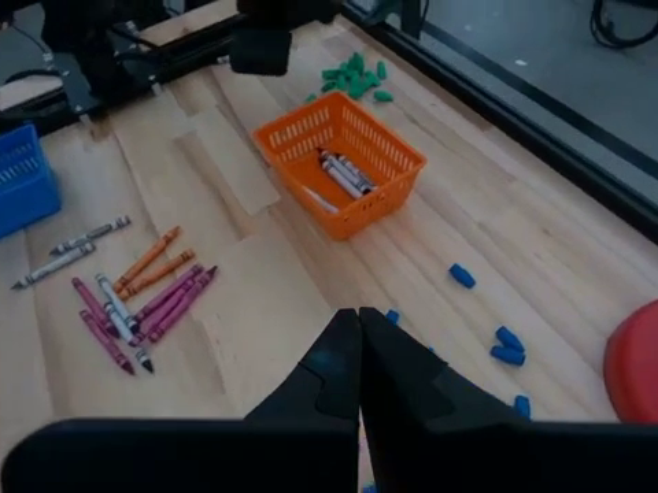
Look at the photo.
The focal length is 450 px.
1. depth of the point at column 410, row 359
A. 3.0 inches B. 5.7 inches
A
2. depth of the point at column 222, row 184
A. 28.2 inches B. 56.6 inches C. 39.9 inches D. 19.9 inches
D
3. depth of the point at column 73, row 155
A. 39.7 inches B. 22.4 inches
B
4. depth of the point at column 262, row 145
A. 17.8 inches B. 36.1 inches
A
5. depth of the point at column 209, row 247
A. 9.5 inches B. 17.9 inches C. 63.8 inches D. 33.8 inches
B
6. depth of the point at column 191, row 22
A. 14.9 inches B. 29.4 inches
B
